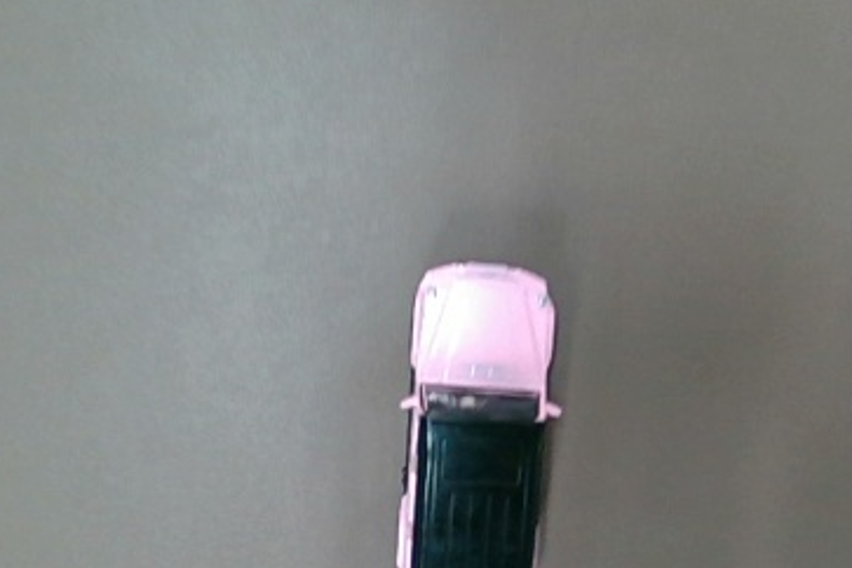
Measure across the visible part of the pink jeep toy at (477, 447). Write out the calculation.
Actual size ≈ 4.6 cm
Edge pixels: (408, 445), (541, 449)
Size in the image = sqrt((541 - 408)^2 + (449 - 445)^2) = 133 px
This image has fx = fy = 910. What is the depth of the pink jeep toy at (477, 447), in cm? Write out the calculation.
Depth = focal length * actual size / size in the image = 910 * 4.6 / 133 = 31.5 cm
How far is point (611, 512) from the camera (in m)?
0.362
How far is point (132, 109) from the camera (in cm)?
32.5
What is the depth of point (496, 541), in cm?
31.4
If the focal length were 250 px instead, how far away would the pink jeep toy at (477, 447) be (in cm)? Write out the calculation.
Depth = focal length * actual size / size in the image = 250 * 4.6 / 133 = 8.6 cm
